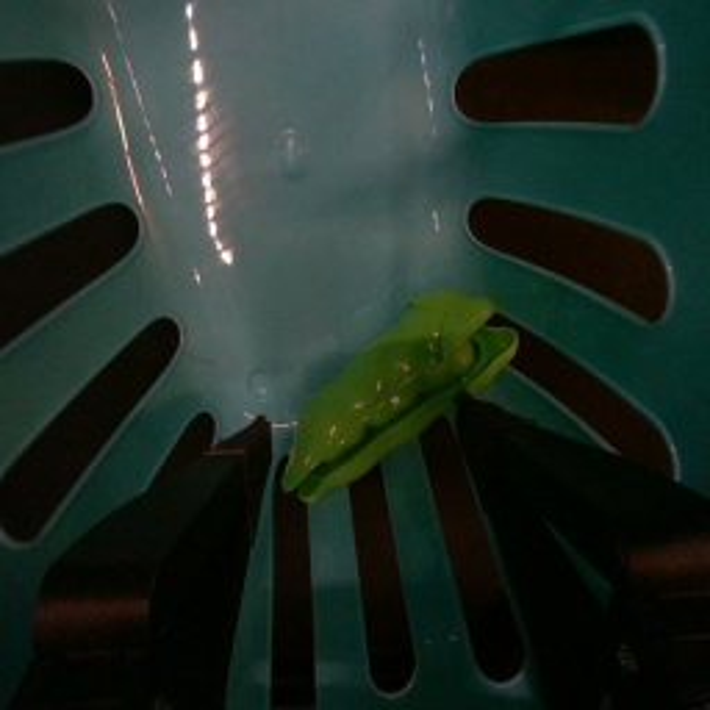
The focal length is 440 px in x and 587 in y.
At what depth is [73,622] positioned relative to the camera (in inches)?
2.68

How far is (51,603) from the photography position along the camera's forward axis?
69mm

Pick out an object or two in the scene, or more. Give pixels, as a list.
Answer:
- peas (406, 395)
- teal basket (334, 167)
